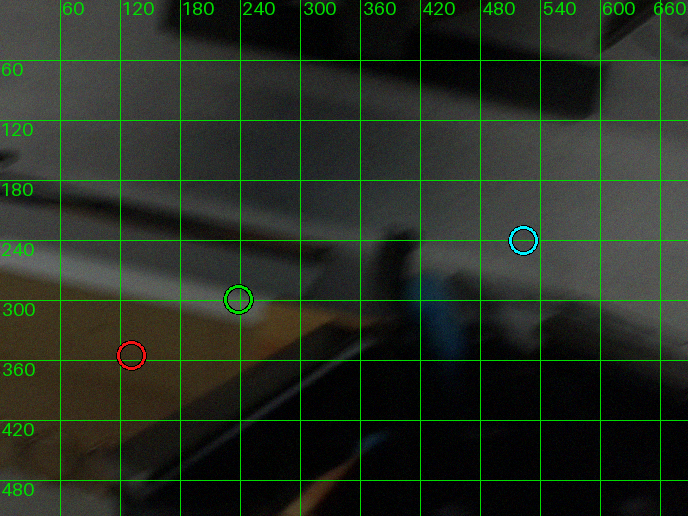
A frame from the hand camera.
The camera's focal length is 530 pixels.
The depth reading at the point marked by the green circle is 23.5 cm.
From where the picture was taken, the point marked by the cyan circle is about 77.0 cm away.
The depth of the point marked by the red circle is 32.0 cm.
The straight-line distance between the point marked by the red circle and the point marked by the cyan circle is 60.2 cm.
